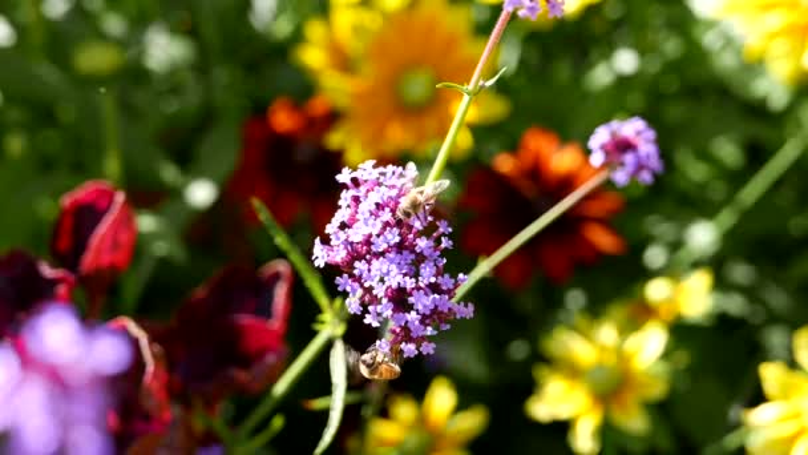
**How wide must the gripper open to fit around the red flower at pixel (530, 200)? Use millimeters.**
72 millimeters

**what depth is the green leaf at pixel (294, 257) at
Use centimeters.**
44.1 centimeters

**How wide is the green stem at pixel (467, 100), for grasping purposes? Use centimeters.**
0.2 centimeters

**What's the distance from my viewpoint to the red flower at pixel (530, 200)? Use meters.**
0.741 meters

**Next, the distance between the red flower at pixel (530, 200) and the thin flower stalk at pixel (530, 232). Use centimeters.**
31.6 centimeters

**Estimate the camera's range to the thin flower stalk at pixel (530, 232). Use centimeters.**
42.6 centimeters

